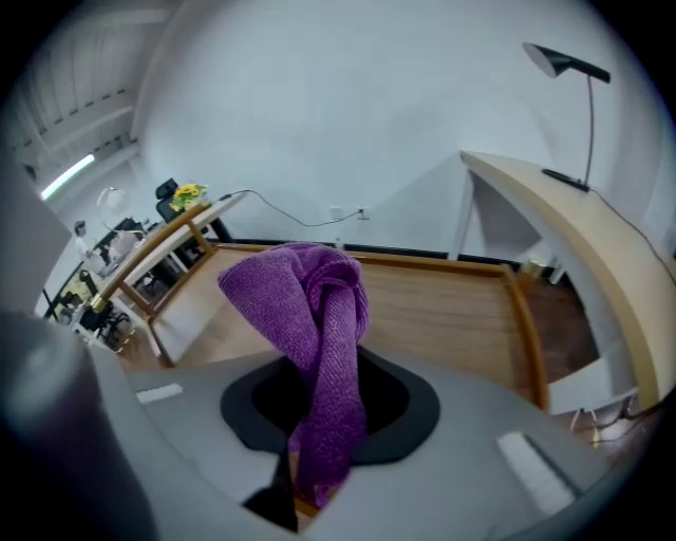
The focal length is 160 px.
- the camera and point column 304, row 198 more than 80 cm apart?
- yes
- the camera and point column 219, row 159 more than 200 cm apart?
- no
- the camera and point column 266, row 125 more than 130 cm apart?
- no
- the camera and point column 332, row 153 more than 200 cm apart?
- no
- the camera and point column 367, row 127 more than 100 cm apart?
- no
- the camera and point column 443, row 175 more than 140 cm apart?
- no
